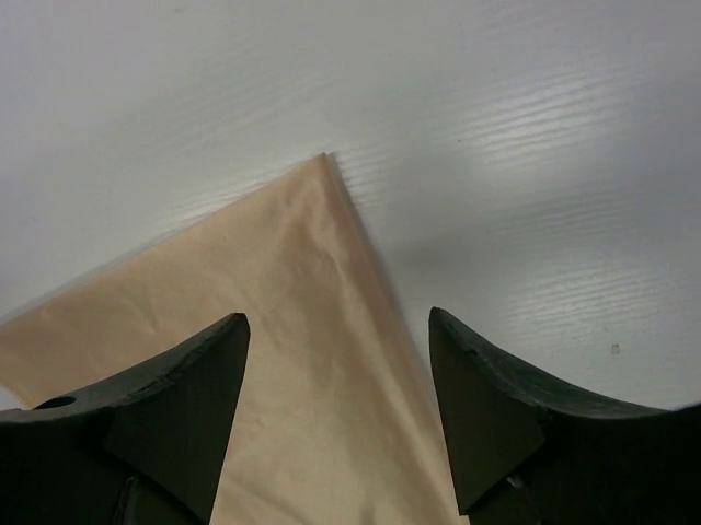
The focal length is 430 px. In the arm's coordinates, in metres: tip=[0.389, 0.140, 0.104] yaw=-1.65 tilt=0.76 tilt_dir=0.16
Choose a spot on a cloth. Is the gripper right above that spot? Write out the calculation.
Cloth: at (336, 442)
Spot straight below the gripper: (375, 282)
Error right in the image ≈ -0.025 m
Error up in the image ≈ -0.094 m
Image right, in the arm's axes = (cos(yaw), sin(yaw)) = (cos(-1.65), sin(-1.65)) = (-0.079, -0.997)
Image up, in the arm's axes = (-sin(yaw), cos(yaw)) = (0.997, -0.079)
Move = error right * image right + error up * image up = -0.025 * (-0.079, -0.997) + (-0.094) * (0.997, -0.079) = (-0.092, 0.032) m
New position = tip + move = (0.389, 0.140) + (-0.092, 0.032) = (0.297, 0.172) m
Distance to move = sqrt((-0.092)^2 + 0.032^2) = 0.097 m
Lined up (within 0.02 m)? 0.097 >= 0.02, so no
